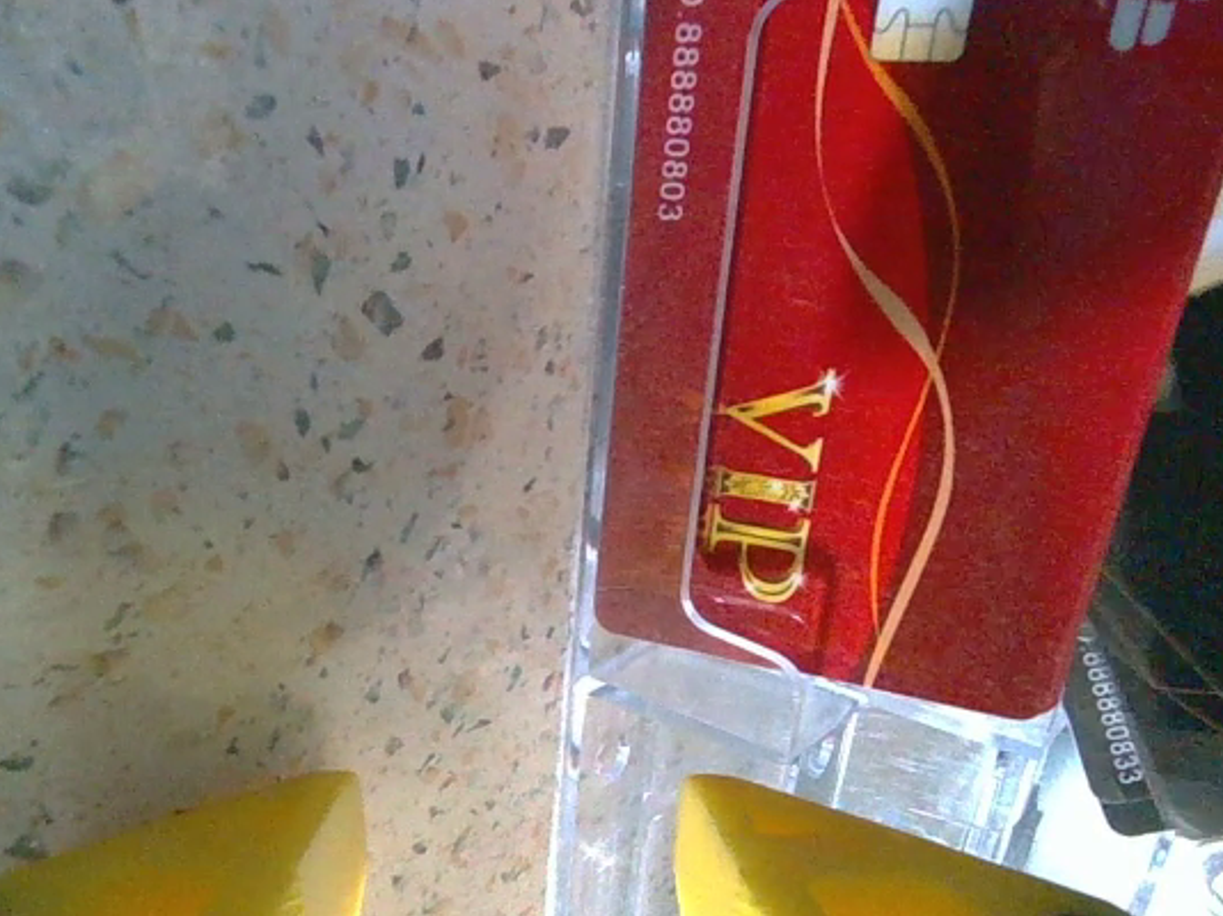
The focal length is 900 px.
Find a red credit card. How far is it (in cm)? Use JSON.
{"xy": [930, 163], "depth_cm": 8.2}
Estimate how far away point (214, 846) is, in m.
0.073
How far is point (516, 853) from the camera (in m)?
0.128
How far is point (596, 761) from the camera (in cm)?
13.7
